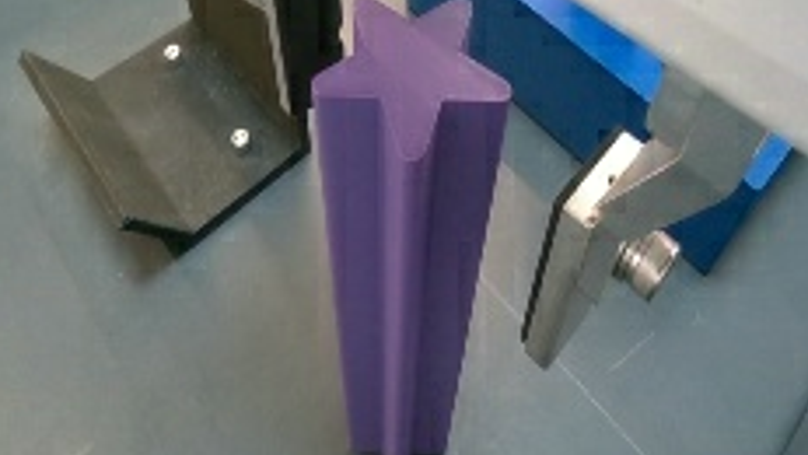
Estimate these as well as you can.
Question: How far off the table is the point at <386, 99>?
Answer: 15.0 cm

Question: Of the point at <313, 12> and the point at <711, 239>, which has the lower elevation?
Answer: the point at <711, 239>

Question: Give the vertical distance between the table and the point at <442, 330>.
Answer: 8.3 cm

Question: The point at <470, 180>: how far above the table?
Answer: 13.2 cm

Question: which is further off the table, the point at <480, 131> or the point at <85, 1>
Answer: the point at <480, 131>

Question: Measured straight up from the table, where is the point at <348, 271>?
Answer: 10.3 cm

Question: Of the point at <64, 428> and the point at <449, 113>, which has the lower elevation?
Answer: the point at <64, 428>

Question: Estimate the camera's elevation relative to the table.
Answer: 22.9 cm

